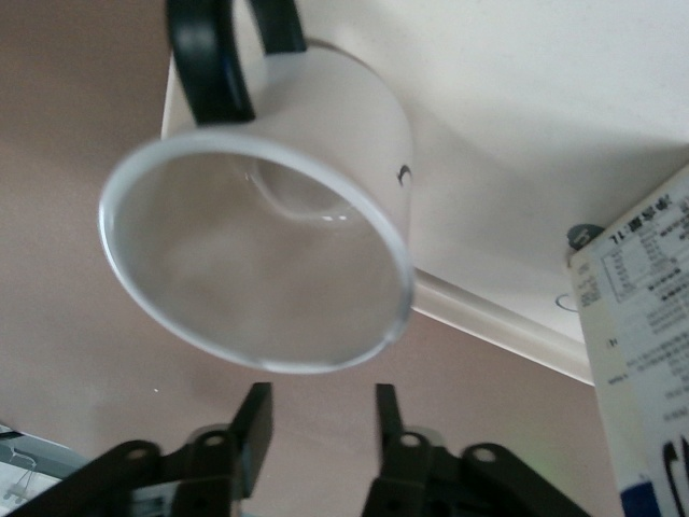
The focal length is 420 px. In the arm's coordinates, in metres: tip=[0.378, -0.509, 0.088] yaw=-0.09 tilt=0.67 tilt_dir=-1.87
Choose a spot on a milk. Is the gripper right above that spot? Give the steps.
Milk: at (646, 324)
Where the gripper would land: (355, 261)
Error right in the image ≈ 0.118 m
Error up in the image ≈ 0.034 m (measured in the arm's xy plane; from this camera angle, the point appears below the landing spot)
Image right, in the arm's axes = (cos(yaw), sin(yaw)) = (cos(-0.09), sin(-0.09)) = (0.996, -0.090)
Image up, in the arm's axes = (-sin(yaw), cos(yaw)) = (0.090, 0.996)
Move = error right · image right + error up · image up = 0.118 · (0.996, -0.090) + 0.034 · (0.090, 0.996) = (0.121, 0.023) m
New position = tip + move = (0.378, -0.509) + (0.121, 0.023) = (0.499, -0.486) m
Distance to move = √(0.121² + 0.023²) = 0.123 m
Lined up (within 0.02 m)? 0.123 ≥ 0.02, so no
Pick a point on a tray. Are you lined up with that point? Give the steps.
Tray: at (538, 129)
Where the gripper would land: (355, 261)
Error right in the image ≈ 0.075 m
Error up in the image ≈ 0.084 m
Image right, in the arm's axes = (cos(yaw), sin(yaw)) = (cos(-0.09), sin(-0.09)) = (0.996, -0.090)
Image up, in the arm's axes = (-sin(yaw), cos(yaw)) = (0.090, 0.996)
Move = error right · image right + error up · image up = 0.075 · (0.996, -0.090) + 0.084 · (0.090, 0.996) = (0.082, 0.077) m
New position = tip + move = (0.378, -0.509) + (0.082, 0.077) = (0.460, -0.432) m
Distance to move = √(0.082² + 0.077²) = 0.112 m
Lined up (within 0.02 m)? 0.112 ≥ 0.02, so no
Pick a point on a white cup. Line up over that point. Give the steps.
White cup: at (335, 120)
Where the gripper would land: (355, 261)
Error right in the image ≈ 0.003 m
Error up in the image ≈ 0.109 m
Image right, in the arm's axes = (cos(yaw), sin(yaw)) = (cos(-0.09), sin(-0.09)) = (0.996, -0.090)
Image up, in the arm's axes = (-sin(yaw), cos(yaw)) = (0.090, 0.996)
Move = error right · image right + error up · image up = 0.003 · (0.996, -0.090) + 0.109 · (0.090, 0.996) = (0.013, 0.108) m
New position = tip + move = (0.378, -0.509) + (0.013, 0.108) = (0.391, -0.401) m
Distance to move = √(0.013² + 0.108²) = 0.109 m
Lined up already (within 0.02 m)? 0.109 ≥ 0.02, so no
